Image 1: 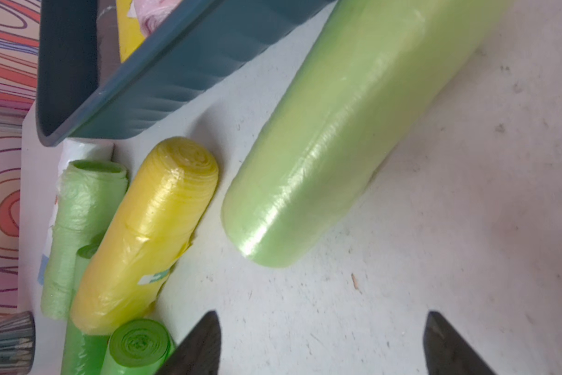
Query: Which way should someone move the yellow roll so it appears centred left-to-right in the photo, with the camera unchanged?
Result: Right
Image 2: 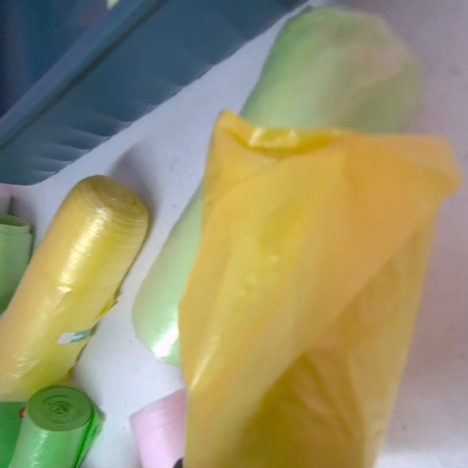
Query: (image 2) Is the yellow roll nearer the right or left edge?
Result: Left
